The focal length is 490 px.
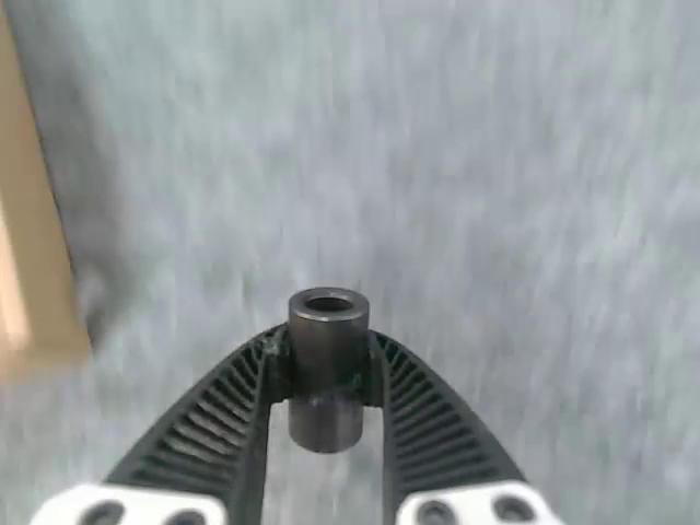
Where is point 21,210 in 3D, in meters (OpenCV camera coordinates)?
(-0.101, -0.016, 0.146)

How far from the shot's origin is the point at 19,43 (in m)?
0.20

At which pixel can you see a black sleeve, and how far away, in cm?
(328, 366), 11.1 cm

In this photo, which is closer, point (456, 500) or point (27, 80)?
point (456, 500)

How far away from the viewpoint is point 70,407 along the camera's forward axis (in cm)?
16.1

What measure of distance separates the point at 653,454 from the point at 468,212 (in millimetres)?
101

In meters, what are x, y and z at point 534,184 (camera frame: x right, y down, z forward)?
(0.065, -0.030, 0.186)

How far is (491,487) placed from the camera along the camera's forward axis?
7.9 centimetres

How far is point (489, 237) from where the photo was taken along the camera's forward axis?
18.0 centimetres

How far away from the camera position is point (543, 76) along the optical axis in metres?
0.20

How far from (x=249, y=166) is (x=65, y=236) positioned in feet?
0.23

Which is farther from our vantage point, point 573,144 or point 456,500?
point 573,144

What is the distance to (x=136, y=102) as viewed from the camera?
0.624 feet

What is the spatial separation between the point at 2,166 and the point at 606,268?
0.20 metres

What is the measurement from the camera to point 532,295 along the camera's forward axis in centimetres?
17.4

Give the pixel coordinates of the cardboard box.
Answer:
(32, 230)

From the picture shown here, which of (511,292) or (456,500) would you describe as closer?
(456,500)

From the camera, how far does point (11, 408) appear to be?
0.16 meters

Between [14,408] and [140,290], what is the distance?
0.05 m
